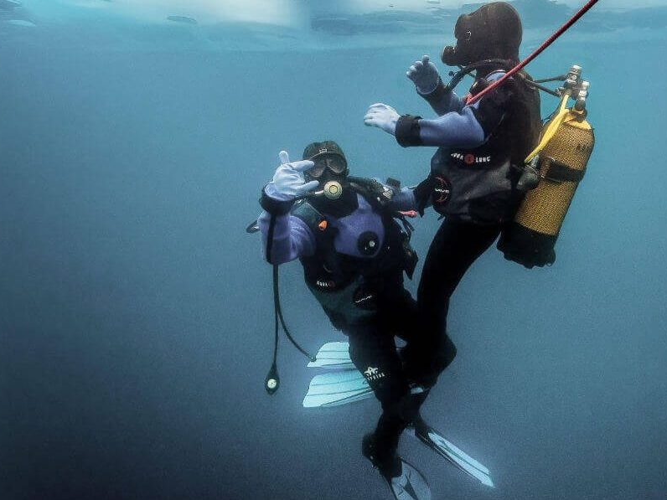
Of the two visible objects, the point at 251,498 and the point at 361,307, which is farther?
the point at 251,498

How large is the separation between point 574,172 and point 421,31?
672 inches

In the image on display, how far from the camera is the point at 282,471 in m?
10.6

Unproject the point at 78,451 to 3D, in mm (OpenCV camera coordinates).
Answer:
(-7053, 5628, 12211)

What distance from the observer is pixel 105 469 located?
11.5 meters

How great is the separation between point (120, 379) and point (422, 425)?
1282 cm

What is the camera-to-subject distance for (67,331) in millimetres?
17684

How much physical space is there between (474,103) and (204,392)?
42.2 ft

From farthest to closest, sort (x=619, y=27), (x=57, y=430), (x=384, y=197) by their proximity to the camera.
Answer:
(x=619, y=27) → (x=57, y=430) → (x=384, y=197)

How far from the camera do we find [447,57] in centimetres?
280

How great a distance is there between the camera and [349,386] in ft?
14.5

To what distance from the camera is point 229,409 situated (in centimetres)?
1245

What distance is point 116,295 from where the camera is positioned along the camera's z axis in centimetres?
2087

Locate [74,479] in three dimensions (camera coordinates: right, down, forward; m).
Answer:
(-6.81, 6.07, 11.60)

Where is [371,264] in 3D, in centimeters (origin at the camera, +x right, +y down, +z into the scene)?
(33, 12, 347)

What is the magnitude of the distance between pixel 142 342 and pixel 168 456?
6078 millimetres

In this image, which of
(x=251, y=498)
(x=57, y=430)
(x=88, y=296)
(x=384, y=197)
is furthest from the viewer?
(x=88, y=296)

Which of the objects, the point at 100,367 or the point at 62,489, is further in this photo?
the point at 100,367

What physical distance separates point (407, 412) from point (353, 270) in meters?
1.67

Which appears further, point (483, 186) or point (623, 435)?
point (623, 435)

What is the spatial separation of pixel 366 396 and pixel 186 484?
28.1ft

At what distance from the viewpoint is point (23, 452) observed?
1276 cm

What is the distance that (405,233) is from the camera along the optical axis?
3.77 metres
